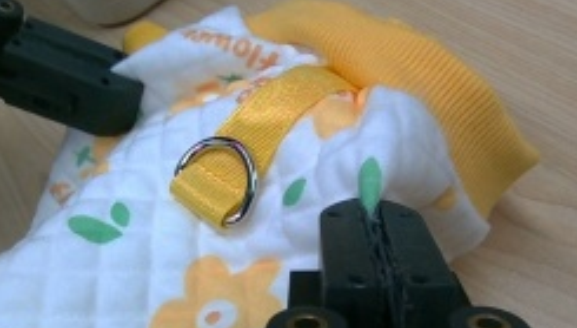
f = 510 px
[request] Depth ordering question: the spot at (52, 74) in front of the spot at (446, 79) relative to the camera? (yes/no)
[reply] no
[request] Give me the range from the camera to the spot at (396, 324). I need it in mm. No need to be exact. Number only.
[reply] 74
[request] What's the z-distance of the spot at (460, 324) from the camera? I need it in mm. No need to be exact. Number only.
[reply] 67
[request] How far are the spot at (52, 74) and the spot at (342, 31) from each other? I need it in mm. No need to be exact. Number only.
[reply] 88
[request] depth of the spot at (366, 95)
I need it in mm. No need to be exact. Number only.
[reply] 127
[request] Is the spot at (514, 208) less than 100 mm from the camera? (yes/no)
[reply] no
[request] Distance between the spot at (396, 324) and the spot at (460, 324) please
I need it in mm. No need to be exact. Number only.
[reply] 11
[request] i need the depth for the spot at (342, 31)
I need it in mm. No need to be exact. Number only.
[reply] 159
